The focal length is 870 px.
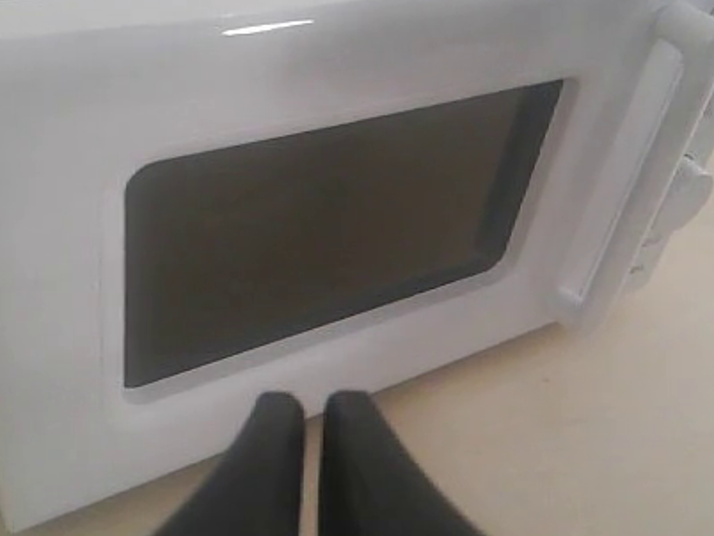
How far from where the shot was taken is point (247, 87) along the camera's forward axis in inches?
11.96

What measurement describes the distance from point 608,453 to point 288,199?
0.843ft

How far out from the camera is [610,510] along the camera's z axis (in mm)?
472

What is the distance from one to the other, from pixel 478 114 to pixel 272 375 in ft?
0.526

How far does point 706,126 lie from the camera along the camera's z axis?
482mm

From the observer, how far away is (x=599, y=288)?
508 mm

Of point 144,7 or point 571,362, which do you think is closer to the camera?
point 144,7

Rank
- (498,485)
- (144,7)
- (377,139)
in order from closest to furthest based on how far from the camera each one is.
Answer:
(144,7), (377,139), (498,485)

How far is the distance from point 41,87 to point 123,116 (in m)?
0.029

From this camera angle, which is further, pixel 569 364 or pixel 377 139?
pixel 569 364

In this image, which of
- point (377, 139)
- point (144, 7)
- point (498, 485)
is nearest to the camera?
point (144, 7)

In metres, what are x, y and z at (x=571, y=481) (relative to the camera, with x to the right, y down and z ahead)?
(0.116, 0.116, 0.483)

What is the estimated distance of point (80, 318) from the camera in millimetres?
331

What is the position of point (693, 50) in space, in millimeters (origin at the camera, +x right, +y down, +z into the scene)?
(154, -100, 407)

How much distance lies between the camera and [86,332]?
338mm

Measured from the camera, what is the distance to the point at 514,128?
0.410 metres

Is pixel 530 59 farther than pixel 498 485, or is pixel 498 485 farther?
pixel 498 485

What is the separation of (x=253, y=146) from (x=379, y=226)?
0.316 ft

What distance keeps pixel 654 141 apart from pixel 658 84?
1.32 inches

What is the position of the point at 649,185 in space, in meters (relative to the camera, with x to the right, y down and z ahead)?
(0.153, -0.044, 0.467)

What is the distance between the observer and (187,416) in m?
0.410

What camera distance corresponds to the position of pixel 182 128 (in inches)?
11.83

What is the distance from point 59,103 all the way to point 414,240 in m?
0.204
